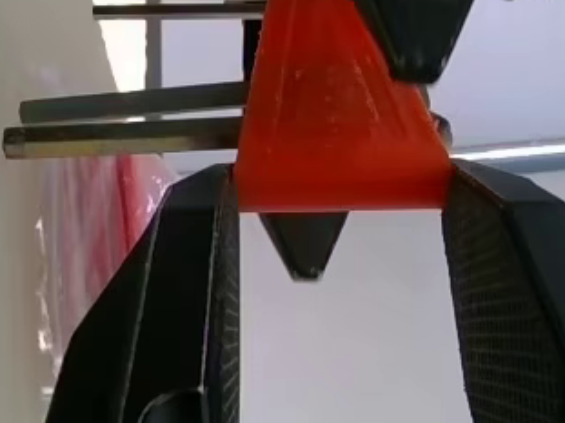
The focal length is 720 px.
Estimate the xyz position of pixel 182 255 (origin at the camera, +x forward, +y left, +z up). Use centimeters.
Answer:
(7.2, 1.0, -0.4)

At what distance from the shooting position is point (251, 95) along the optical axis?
102 millimetres

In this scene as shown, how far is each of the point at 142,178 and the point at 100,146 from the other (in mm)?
369

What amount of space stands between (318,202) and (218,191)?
15 millimetres

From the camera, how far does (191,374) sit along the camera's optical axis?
2.41 inches

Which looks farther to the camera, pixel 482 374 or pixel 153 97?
pixel 153 97

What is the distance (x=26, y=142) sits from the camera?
10.7 cm

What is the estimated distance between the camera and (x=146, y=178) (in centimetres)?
47.7

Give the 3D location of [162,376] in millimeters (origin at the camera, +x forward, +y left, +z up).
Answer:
(62, 10, -14)

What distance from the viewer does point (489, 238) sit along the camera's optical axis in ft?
0.26

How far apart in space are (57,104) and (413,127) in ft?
0.19

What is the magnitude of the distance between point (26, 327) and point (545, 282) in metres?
0.35

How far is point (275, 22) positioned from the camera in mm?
113

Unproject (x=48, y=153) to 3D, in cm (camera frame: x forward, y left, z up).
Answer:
(10.9, 3.7, 0.9)

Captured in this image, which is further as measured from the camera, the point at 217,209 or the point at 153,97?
the point at 153,97

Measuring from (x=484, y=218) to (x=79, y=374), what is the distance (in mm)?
47

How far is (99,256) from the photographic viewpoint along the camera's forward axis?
445 mm

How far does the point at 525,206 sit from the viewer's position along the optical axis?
7.8cm

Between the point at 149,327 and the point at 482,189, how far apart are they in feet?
0.14

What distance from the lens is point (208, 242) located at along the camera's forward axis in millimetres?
75

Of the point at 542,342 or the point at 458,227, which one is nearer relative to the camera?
the point at 542,342
